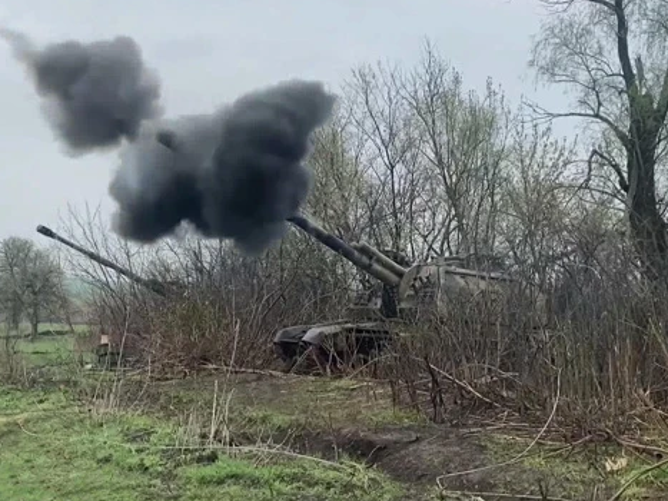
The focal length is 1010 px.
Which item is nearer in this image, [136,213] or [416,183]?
[136,213]

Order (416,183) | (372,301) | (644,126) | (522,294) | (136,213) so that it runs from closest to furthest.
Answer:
(522,294)
(136,213)
(372,301)
(644,126)
(416,183)

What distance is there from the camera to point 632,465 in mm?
6789

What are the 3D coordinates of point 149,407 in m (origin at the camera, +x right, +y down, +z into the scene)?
(-2.14, 1.82, 11.96)

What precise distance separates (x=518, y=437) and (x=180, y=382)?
7.60 metres

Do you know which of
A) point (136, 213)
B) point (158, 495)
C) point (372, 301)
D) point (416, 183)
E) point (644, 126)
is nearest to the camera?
point (158, 495)

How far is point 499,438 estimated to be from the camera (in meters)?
8.22

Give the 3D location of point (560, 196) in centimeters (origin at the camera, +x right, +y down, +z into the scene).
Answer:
(416, -99, 1850)

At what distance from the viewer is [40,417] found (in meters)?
11.2

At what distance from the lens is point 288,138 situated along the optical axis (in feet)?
46.2

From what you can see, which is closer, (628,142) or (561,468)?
(561,468)

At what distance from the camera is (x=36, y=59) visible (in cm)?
1197

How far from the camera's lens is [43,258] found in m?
29.8

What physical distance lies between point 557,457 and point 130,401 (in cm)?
671

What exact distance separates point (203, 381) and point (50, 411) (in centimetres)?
344

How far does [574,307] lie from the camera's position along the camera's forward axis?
8543 mm

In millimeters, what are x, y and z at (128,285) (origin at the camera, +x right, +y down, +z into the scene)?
(-3745, 637, 18699)

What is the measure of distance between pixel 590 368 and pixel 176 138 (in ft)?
23.1

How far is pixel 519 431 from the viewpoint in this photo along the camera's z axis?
846 centimetres

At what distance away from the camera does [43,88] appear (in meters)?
12.1

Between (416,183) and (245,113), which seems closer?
(245,113)

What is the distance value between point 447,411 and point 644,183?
1195 cm

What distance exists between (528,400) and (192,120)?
6.53 meters
